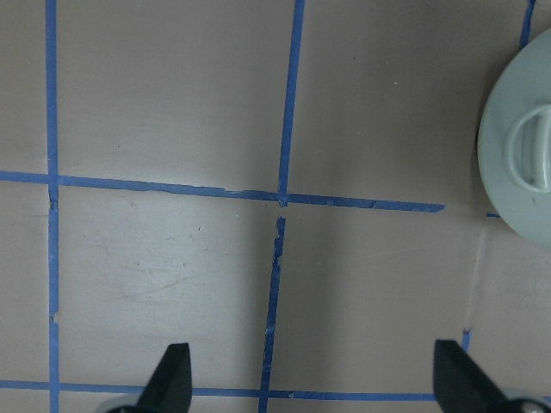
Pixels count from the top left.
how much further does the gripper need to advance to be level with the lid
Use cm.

Approx. 17.6cm

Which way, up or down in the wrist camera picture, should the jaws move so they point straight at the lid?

Up

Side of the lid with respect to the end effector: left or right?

Right

